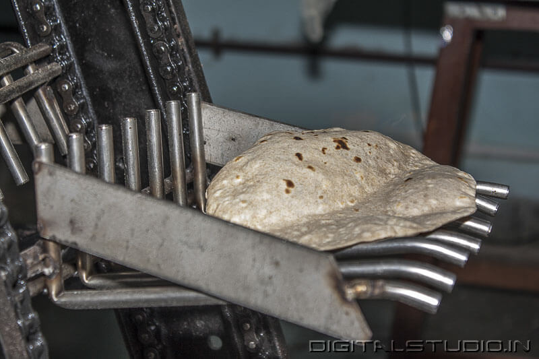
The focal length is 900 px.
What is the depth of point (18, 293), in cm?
51.9
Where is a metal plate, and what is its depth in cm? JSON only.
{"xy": [234, 132], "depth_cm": 66.6}
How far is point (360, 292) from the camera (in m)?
0.479
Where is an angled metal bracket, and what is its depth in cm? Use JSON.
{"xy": [195, 250], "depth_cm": 50.4}
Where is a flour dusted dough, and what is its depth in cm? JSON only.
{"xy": [337, 188], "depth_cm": 58.4}
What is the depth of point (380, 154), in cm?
63.2
